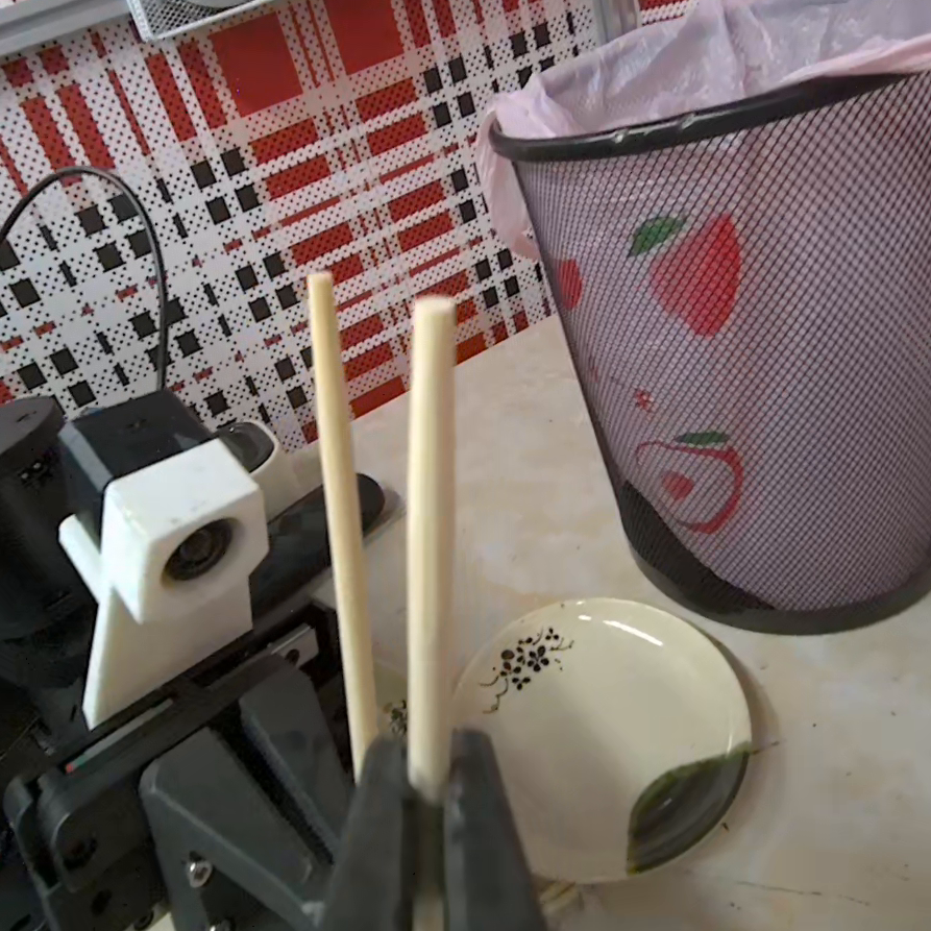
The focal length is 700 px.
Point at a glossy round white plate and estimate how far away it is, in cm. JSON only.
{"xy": [606, 701], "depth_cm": 38.1}
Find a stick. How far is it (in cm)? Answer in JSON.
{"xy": [432, 743], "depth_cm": 8.7}
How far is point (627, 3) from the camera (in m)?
0.781
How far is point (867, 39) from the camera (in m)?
0.378
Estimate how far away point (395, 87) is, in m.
0.729
